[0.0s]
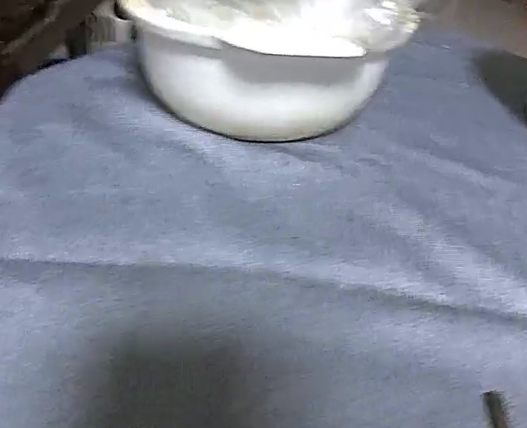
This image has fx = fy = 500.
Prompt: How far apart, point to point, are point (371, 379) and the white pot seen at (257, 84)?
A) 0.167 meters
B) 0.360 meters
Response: A) 0.167 meters

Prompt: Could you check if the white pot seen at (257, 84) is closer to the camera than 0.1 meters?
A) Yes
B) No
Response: B) No

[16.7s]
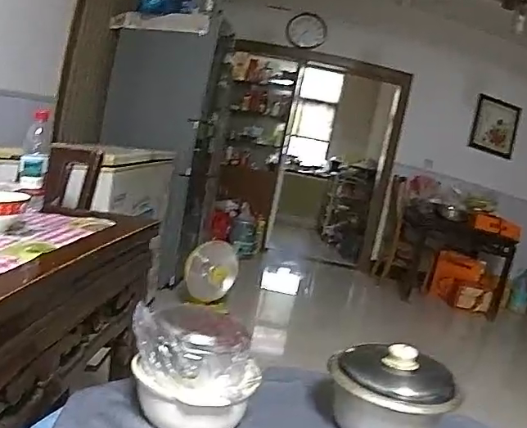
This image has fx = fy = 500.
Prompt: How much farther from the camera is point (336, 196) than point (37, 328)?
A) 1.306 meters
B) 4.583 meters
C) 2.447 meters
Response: B) 4.583 meters

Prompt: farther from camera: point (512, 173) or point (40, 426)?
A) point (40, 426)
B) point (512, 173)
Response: B) point (512, 173)

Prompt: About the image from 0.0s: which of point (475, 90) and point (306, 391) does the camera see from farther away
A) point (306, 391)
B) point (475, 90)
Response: B) point (475, 90)

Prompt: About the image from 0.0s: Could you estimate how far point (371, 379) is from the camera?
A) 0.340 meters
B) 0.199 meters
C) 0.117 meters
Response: B) 0.199 meters

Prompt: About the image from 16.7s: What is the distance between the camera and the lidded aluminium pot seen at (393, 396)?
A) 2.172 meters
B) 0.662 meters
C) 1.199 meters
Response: B) 0.662 meters

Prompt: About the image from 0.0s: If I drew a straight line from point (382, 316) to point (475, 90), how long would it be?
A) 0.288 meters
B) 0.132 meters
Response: A) 0.288 meters

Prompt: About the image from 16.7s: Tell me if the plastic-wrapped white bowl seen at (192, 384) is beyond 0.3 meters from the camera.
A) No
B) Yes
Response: B) Yes

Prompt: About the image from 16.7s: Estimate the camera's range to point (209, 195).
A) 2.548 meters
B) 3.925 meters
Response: B) 3.925 meters

